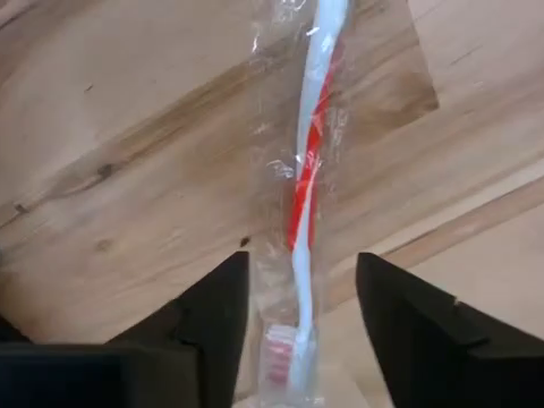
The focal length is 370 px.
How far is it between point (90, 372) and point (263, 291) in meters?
0.12

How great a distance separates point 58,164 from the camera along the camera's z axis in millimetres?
119

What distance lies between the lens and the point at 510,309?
0.17 metres

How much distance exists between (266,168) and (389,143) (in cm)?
4.3

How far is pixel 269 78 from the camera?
0.371 feet

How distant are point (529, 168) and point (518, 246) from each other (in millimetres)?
35

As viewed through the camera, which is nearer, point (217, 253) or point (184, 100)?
point (184, 100)

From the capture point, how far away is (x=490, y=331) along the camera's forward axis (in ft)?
0.20

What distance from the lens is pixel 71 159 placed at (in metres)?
0.12

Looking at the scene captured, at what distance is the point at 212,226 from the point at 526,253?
0.13 meters

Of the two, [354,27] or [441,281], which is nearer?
[354,27]

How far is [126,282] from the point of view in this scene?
142 mm

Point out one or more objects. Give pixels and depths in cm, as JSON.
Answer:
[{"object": "red-white toothbrush", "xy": [308, 181], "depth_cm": 12.8}]

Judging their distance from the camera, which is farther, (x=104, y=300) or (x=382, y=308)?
(x=104, y=300)

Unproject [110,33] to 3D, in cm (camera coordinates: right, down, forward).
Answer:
(-4.6, -4.9, 10.4)

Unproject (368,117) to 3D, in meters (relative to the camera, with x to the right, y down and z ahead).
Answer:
(0.032, -0.029, 0.121)

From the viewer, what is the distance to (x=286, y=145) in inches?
4.85

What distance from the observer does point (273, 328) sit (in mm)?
159
